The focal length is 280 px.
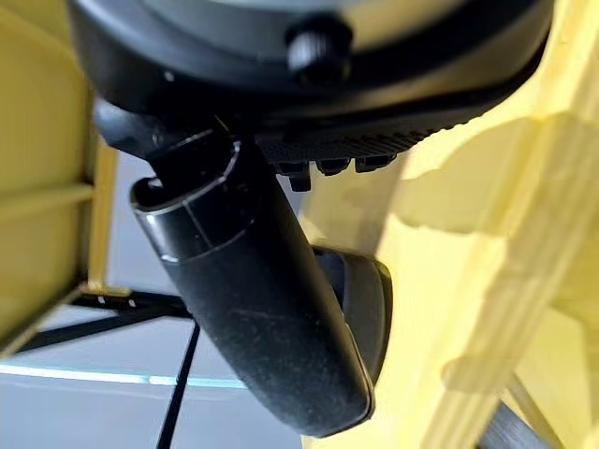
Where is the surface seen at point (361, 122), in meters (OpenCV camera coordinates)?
(0.014, -0.024, 0.061)

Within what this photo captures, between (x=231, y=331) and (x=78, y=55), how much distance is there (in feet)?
0.217

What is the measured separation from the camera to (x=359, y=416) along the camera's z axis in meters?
0.092

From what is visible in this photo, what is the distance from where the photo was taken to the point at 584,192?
0.161 meters

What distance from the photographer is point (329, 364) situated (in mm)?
80

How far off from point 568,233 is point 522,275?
0.036 m

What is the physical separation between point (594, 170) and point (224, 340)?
0.704ft

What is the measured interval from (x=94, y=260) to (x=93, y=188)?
155mm

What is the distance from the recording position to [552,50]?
0.141 meters

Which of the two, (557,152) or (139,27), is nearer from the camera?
(139,27)

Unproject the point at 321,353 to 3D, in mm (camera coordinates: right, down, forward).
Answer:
(6, 33, 78)

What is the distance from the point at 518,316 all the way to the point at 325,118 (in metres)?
0.200

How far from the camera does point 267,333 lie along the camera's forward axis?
0.072 meters

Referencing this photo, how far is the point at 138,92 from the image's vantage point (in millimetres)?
53

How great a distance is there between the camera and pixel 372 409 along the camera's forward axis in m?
0.096

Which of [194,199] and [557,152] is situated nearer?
[194,199]

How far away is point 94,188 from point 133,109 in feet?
2.013

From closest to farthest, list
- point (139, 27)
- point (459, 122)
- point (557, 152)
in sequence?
point (139, 27) → point (459, 122) → point (557, 152)

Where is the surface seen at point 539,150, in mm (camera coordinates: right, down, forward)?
(131, -45, 153)

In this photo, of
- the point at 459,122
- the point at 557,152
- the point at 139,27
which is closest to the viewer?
the point at 139,27

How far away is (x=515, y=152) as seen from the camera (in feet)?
0.518

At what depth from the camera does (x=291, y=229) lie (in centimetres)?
6.9

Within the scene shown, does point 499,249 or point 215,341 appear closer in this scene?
point 215,341
